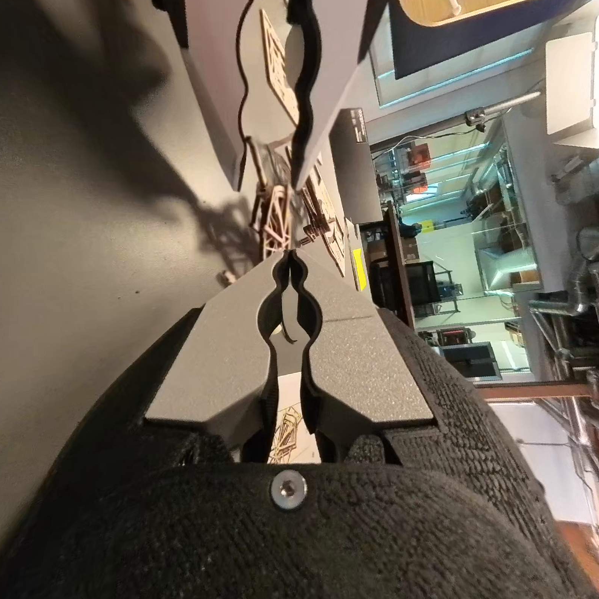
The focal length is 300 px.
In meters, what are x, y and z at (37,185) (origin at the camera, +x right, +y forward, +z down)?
(-0.075, 0.083, -0.033)

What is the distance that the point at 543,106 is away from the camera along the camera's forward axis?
391.5cm

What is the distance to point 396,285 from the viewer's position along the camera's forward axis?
262.5cm

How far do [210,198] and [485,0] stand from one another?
51.6 centimetres

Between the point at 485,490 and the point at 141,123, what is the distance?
0.528 feet

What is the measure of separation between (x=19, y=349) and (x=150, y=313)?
0.042 meters

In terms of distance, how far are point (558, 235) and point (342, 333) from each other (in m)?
5.530

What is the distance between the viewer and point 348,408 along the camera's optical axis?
0.226ft

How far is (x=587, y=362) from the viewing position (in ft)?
14.626

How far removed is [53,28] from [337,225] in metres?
0.392

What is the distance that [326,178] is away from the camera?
45.3cm

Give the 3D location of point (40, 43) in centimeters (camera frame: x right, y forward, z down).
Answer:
(-8.1, 8.7, -8.1)

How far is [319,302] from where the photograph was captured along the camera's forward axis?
0.099 meters

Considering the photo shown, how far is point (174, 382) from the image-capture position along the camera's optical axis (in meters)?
0.074

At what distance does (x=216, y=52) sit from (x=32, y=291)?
0.106 meters

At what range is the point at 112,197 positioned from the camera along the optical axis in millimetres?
105

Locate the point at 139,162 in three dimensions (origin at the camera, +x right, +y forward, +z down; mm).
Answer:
(-66, 118, -56)

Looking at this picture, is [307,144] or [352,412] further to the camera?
[307,144]

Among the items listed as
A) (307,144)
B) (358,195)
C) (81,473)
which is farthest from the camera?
(358,195)

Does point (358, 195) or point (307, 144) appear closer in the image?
point (307, 144)

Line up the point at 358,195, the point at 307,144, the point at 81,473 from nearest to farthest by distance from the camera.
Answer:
the point at 81,473 → the point at 307,144 → the point at 358,195

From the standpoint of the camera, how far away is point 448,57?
6.056ft
